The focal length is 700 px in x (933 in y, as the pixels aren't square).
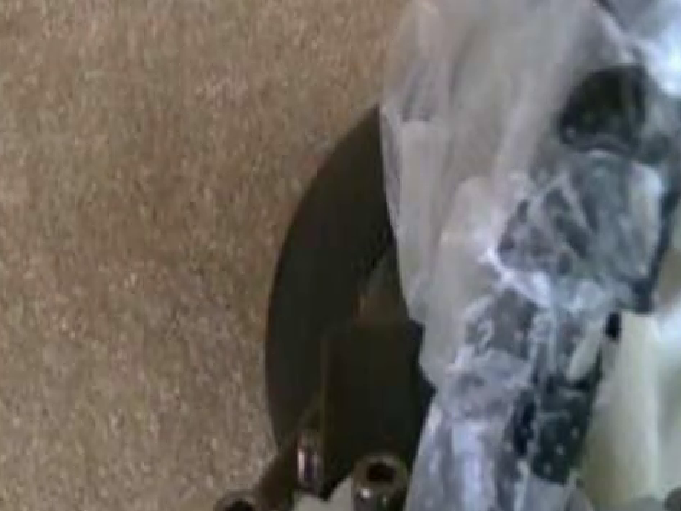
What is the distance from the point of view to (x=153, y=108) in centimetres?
33.5

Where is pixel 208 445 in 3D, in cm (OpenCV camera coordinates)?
(-6.1, 6.7, 32.4)

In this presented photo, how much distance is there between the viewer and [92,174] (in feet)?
1.061

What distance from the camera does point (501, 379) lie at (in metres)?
0.094

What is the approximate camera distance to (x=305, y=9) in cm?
36.3

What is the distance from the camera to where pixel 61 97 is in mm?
324

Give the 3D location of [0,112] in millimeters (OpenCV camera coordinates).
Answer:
(-151, -47, 315)

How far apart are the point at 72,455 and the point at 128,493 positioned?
27 mm

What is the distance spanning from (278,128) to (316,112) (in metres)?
0.021

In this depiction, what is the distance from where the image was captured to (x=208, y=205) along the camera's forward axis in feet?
1.106

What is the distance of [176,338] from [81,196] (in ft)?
0.212

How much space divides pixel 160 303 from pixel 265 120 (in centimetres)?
8.5

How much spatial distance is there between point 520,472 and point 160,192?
0.265m

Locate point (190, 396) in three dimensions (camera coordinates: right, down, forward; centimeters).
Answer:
(-6.9, 4.9, 32.5)

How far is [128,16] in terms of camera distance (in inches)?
13.24

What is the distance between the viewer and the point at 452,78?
0.138 metres

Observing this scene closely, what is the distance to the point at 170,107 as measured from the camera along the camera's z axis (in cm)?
33.7
